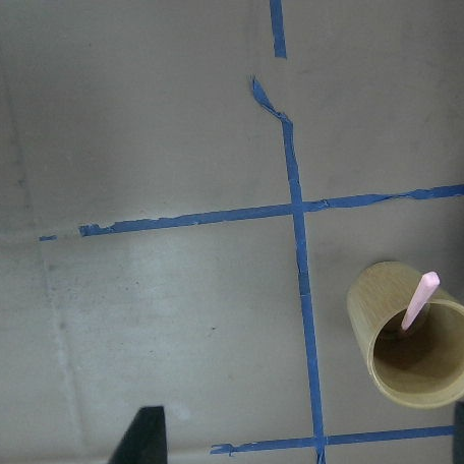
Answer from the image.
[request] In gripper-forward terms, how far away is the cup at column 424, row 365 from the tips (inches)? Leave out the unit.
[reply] 8.6
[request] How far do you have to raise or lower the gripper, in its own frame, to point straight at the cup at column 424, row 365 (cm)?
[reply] down: 6.1
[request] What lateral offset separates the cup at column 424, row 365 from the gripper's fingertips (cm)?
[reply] right: 11.2
